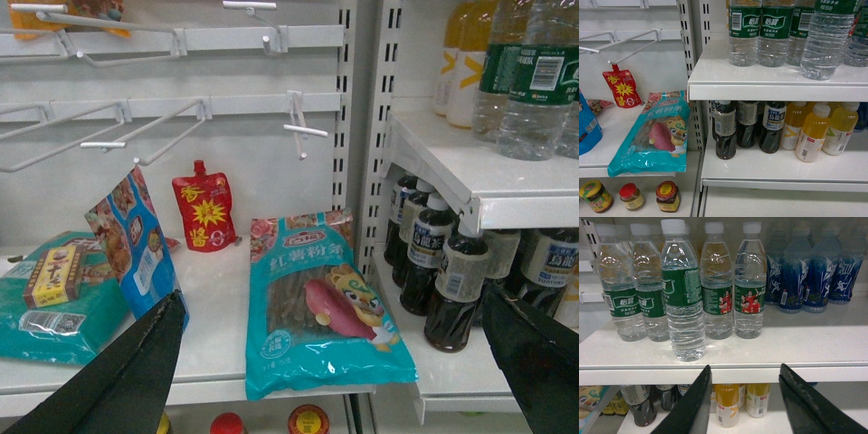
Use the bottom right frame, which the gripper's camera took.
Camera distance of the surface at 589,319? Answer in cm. Depth: 65.1 cm.
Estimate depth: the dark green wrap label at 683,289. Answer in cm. I'd say 26.2 cm.
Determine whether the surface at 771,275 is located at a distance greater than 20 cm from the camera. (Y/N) Y
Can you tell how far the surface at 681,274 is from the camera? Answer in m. Somewhere near 0.253 m.
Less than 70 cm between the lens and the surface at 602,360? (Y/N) Y
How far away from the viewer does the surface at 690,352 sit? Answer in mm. Estimated at 324 mm.
